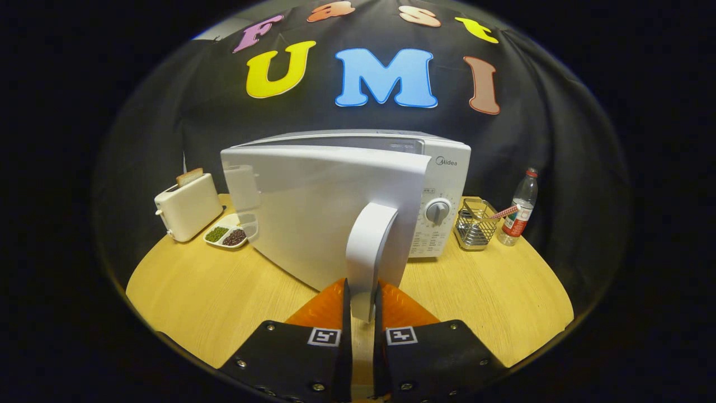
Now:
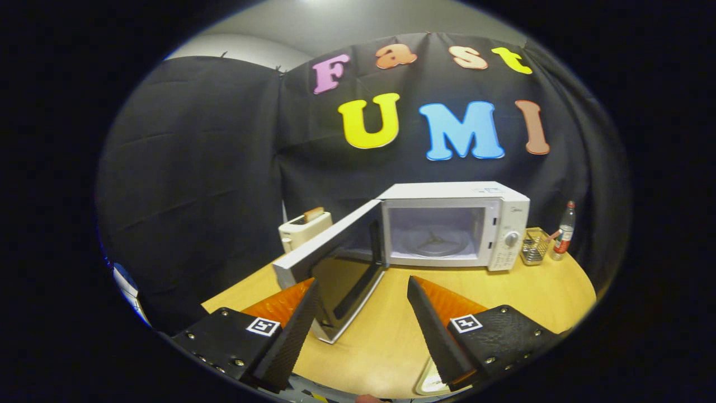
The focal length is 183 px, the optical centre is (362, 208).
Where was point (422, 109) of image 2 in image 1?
[339, 54]
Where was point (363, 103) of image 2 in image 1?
[274, 53]
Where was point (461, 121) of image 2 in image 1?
[385, 65]
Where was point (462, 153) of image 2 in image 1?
[381, 99]
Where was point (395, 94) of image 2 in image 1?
[311, 42]
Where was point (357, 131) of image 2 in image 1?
[258, 81]
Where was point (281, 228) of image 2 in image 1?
[156, 198]
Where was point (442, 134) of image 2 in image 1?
[358, 78]
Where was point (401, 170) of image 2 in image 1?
[303, 120]
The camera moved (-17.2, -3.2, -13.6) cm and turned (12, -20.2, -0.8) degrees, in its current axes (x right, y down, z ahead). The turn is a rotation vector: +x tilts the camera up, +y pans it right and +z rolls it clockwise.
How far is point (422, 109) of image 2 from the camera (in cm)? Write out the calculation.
Match in image 1: (339, 54)
Lens distortion: too large to triangulate
Depth by eye ≈ 66.8 cm
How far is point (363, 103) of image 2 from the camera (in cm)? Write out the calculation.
Match in image 1: (274, 53)
Lens distortion: too large to triangulate
Depth by eye ≈ 75.9 cm
